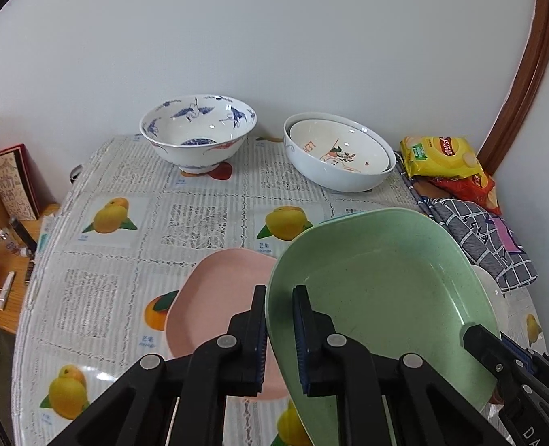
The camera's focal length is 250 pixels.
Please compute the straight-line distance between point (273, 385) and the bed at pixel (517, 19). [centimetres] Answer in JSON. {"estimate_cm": null}
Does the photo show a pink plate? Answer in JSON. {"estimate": true}
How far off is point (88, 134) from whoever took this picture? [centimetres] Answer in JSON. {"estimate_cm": 41.3}
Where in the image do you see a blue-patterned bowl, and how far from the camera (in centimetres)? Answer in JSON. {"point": [198, 131], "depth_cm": 41.3}
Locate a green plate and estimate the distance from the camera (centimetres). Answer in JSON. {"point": [385, 293], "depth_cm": 14.2}
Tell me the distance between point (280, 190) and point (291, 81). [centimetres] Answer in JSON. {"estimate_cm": 21.9}
